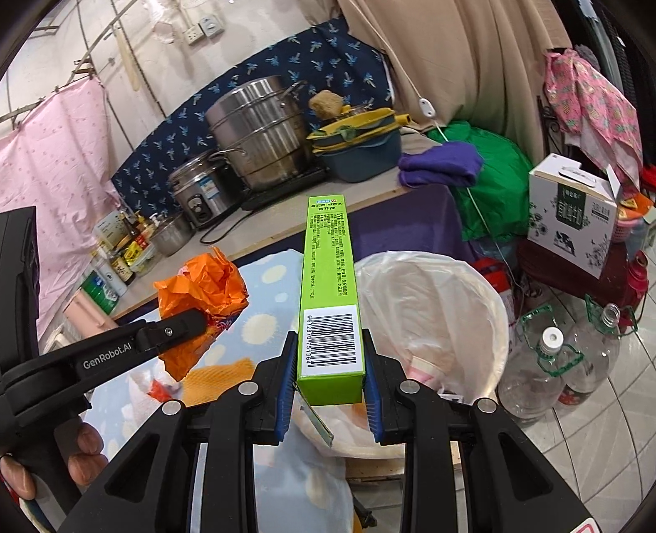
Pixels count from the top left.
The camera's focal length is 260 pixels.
Seen from the camera, of the surface at (x=501, y=253) and the surface at (x=203, y=115) the further one is the surface at (x=203, y=115).
From the surface at (x=357, y=91) to the surface at (x=501, y=253) it is 731 millimeters.
The front-to-back separation from the surface at (x=376, y=67) back to the surface at (x=150, y=156) is 244 millimeters.
